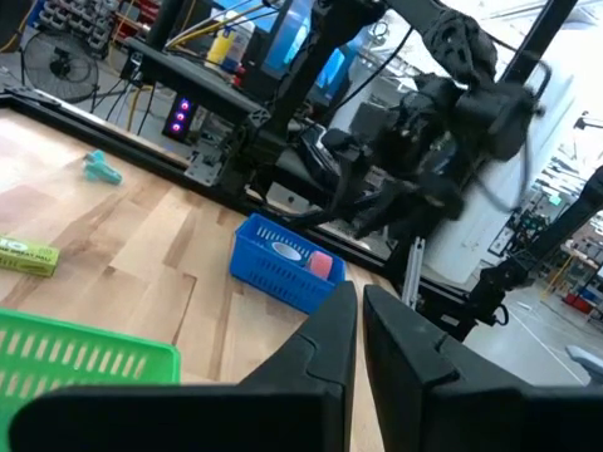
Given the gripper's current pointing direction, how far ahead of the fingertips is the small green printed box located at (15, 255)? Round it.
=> 0.24 metres
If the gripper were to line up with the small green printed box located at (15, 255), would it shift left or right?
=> Left
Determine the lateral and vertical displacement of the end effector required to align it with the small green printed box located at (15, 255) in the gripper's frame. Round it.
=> Left: 0.29 metres, down: 0.09 metres
